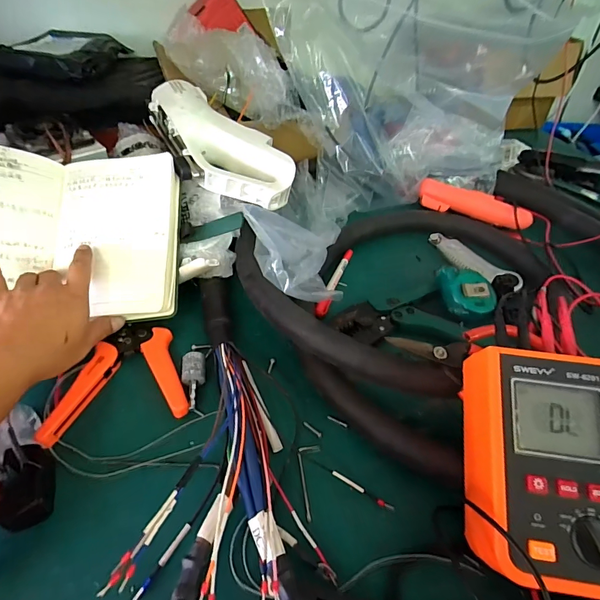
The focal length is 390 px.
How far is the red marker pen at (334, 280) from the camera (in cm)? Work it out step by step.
Opposite edges: (347, 250), (318, 318)
Actual size across the line of sight ~ 10.0 cm
Size in pixels = sqrt((347 - 318)**2 + (318 - 250)**2) = 74 px
Depth = focal length * actual size / size in pixels = 390 * 10.0 / 74 = 52.7 cm
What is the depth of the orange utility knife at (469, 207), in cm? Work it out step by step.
Opposite edges: (419, 190), (533, 221)
Actual size across the line of sight ~ 18.2 cm
Size in pixels = sqrt((533 - 419)**2 + (221 - 190)**2) = 118 px
Depth = focal length * actual size / size in pixels = 390 * 18.2 / 118 = 60.2 cm
